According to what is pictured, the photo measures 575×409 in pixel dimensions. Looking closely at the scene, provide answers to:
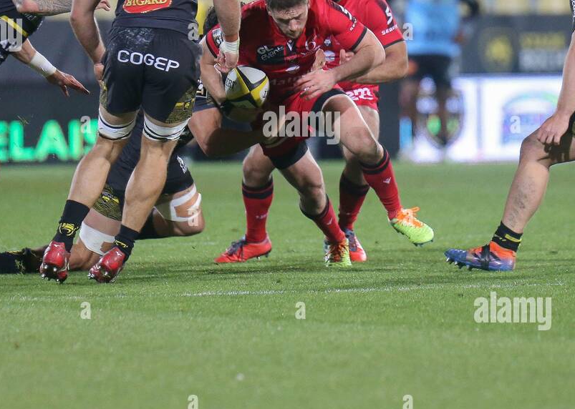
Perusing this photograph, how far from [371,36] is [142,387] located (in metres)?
3.61

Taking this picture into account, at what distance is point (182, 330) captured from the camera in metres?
4.87

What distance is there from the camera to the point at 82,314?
5.23 metres

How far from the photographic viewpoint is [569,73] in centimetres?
641

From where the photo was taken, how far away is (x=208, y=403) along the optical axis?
3.69 meters

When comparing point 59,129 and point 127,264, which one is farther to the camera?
point 59,129

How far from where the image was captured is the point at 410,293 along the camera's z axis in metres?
5.87

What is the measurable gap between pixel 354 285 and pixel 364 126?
1220 millimetres

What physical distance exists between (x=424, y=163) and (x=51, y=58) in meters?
5.24

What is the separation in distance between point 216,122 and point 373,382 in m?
3.55

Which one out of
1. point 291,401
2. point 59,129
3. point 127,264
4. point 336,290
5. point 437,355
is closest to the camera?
point 291,401

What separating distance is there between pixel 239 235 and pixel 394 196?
175 centimetres

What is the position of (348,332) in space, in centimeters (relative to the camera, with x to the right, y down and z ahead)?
(23, 49, 480)

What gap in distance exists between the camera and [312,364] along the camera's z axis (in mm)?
4205

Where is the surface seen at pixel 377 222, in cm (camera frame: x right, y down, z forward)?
(72, 14, 998)

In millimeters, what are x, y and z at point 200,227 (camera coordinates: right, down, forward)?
(-515, 133, 7430)

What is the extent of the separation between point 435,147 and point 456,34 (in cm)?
167

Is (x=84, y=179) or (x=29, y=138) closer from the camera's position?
(x=84, y=179)

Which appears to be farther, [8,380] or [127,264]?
[127,264]

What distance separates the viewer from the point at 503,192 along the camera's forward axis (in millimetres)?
12341

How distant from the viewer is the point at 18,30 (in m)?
6.67

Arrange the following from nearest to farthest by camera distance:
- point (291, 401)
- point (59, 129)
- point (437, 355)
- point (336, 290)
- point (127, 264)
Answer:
point (291, 401), point (437, 355), point (336, 290), point (127, 264), point (59, 129)

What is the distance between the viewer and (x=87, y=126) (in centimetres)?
1622
